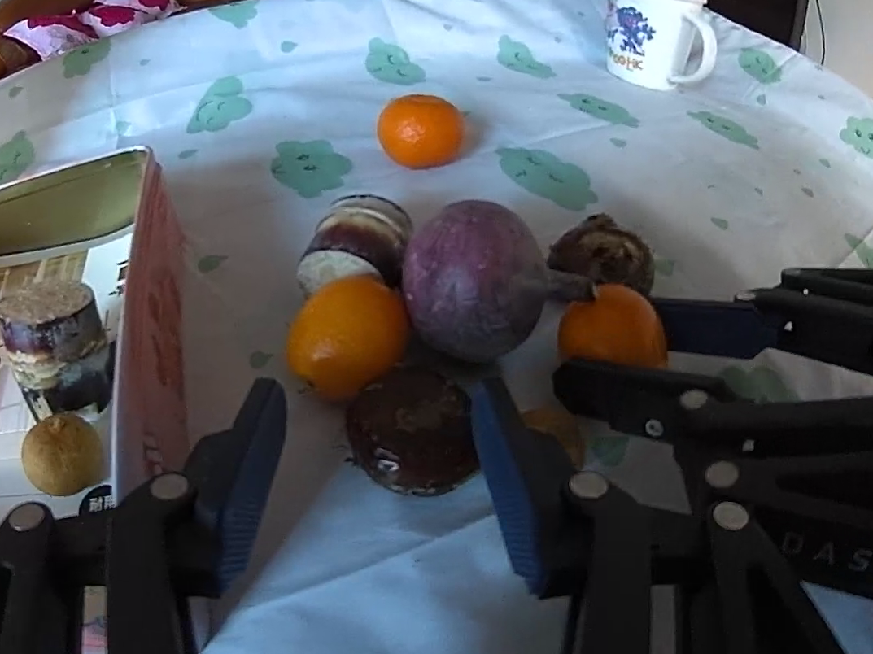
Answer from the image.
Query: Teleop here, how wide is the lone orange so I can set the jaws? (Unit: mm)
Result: 47 millimetres
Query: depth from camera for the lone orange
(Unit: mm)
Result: 250 millimetres
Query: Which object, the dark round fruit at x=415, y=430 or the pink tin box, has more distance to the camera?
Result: the pink tin box
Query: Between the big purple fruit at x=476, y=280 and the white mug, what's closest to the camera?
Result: the big purple fruit
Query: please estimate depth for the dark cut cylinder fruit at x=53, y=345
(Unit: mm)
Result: 131 millimetres
